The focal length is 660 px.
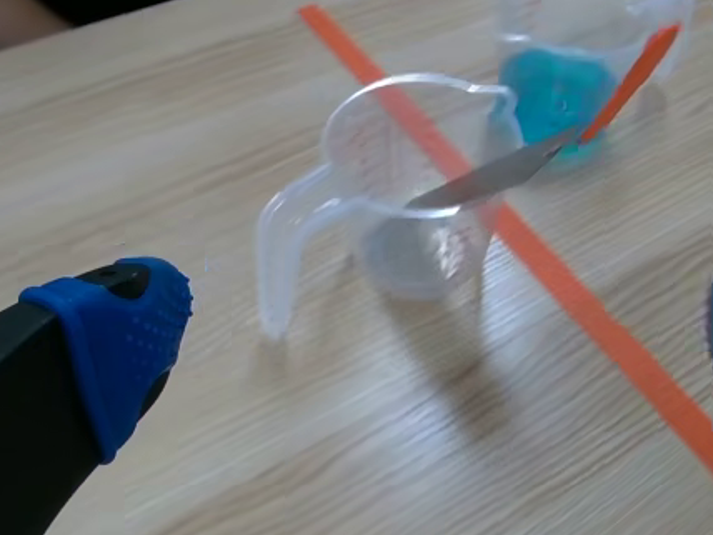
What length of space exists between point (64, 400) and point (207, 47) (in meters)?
0.457

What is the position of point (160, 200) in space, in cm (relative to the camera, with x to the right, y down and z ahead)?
(-11.8, -4.1, 40.4)

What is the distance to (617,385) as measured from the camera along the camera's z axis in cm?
31.9

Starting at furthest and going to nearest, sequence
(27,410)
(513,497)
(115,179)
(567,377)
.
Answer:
(115,179)
(567,377)
(513,497)
(27,410)

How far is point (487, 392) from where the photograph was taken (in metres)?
0.320

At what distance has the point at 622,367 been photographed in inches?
12.80

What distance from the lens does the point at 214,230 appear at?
0.388m

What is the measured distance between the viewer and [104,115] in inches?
17.87

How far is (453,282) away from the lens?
353 millimetres

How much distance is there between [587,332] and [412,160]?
0.137m

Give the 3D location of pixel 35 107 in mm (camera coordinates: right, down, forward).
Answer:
(-220, -110, 460)

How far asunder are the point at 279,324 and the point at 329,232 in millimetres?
68

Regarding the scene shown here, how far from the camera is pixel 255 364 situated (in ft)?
1.094

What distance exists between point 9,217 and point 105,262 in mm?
74

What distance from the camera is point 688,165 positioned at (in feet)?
1.346

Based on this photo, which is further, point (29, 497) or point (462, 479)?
point (462, 479)

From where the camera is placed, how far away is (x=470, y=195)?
0.286 meters

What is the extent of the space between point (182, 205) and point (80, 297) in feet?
1.060

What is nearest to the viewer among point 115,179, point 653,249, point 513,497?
point 513,497

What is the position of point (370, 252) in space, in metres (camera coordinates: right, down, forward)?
(0.007, -0.008, 0.336)

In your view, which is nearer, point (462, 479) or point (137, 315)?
point (137, 315)

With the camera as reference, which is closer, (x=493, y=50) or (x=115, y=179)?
(x=115, y=179)

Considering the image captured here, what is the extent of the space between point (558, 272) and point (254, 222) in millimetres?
178
